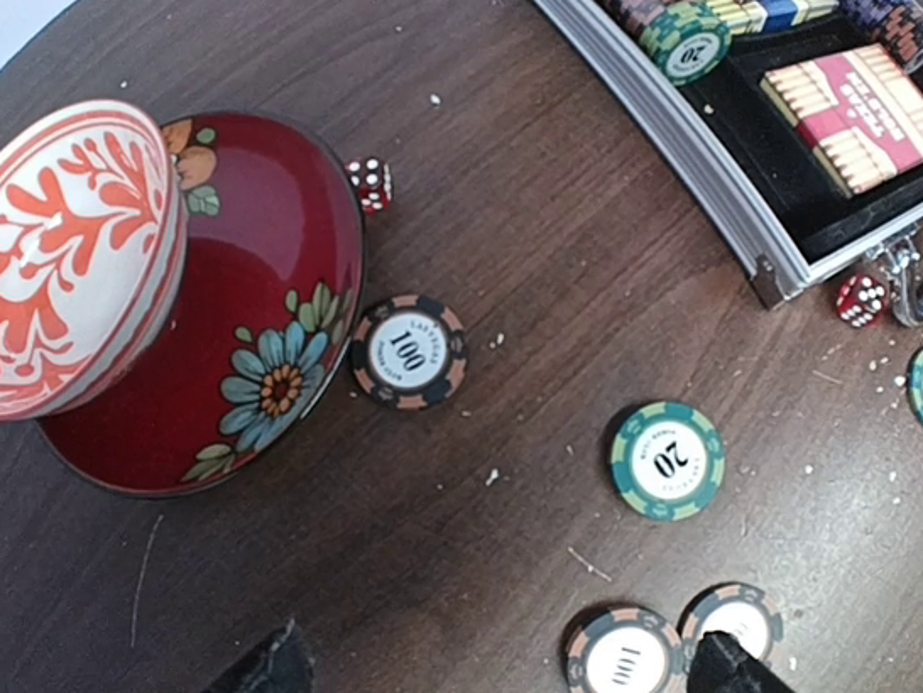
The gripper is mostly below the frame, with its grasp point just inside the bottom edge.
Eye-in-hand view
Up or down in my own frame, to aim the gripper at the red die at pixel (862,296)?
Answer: up
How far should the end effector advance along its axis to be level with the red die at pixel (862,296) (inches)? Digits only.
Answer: 4.8
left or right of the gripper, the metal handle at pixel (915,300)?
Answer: right
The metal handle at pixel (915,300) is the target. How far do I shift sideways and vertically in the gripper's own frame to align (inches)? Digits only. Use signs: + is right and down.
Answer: [6.6, -1.4]
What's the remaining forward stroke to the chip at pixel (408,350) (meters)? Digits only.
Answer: 0.115
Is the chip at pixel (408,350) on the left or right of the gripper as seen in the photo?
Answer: left
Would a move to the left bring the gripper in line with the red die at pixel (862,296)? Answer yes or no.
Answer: no
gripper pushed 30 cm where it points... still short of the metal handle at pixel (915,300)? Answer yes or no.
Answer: no
